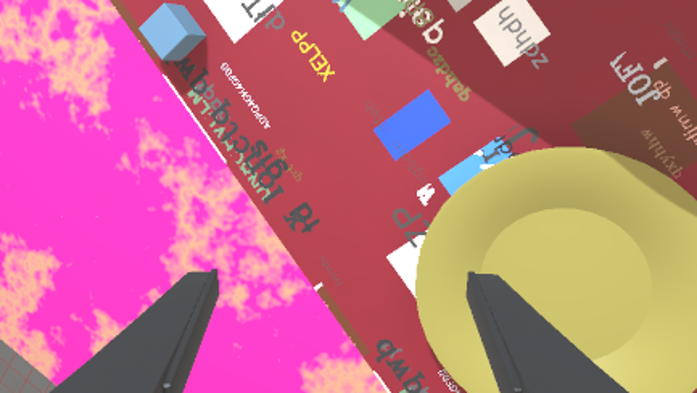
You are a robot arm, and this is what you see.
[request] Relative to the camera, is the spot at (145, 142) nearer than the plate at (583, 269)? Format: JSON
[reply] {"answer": false}
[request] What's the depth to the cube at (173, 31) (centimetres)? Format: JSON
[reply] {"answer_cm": 34}
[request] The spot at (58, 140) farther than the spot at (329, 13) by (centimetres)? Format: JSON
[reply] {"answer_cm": 6}
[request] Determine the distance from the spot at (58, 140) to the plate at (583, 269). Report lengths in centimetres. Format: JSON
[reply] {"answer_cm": 33}
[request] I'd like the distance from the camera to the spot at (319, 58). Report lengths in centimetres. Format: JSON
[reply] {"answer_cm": 35}
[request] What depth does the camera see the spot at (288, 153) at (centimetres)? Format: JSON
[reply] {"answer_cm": 36}
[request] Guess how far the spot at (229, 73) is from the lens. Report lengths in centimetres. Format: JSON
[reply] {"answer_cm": 36}
